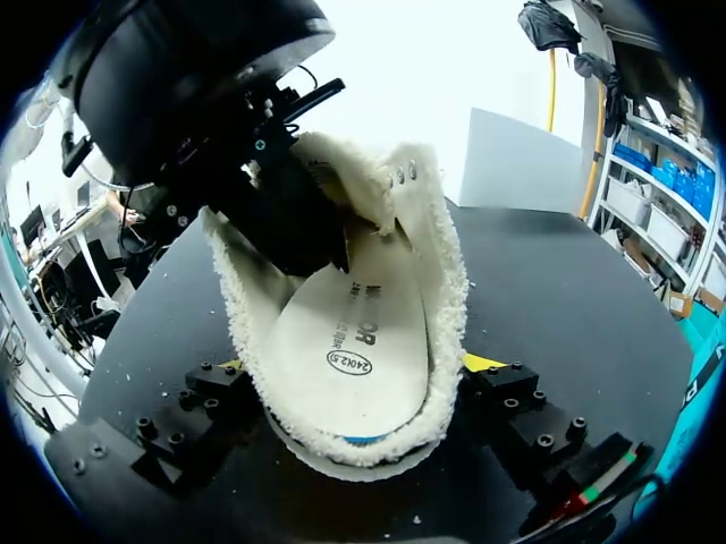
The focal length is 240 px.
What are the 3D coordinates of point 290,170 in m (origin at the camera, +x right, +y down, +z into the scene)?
(-0.036, -0.049, 0.106)

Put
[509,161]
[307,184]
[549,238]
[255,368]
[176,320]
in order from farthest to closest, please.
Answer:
[509,161] > [549,238] > [176,320] > [307,184] > [255,368]

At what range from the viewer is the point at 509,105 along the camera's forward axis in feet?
3.11

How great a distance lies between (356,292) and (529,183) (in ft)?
1.14

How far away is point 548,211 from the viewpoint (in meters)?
0.33

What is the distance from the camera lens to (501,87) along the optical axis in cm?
89.1

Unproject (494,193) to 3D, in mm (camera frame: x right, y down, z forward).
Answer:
(188, -112, 298)

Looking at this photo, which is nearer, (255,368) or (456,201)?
(255,368)

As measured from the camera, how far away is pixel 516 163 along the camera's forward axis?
0.889ft

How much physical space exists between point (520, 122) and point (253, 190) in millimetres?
343

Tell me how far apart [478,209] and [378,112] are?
0.92 meters

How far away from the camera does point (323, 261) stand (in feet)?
0.46

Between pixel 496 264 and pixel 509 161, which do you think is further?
pixel 509 161

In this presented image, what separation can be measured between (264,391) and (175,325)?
129mm

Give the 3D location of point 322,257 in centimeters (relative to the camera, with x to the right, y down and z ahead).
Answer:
(-2.5, -0.7, 13.8)

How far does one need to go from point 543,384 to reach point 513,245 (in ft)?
0.55

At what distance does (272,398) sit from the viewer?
0.07m

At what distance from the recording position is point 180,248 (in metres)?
0.22

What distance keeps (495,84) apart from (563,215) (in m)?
1.16

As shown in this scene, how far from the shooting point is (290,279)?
0.14 metres

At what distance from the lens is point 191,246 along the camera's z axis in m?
0.23

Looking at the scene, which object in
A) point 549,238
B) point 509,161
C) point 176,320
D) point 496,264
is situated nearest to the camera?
point 176,320

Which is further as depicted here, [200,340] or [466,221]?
[466,221]
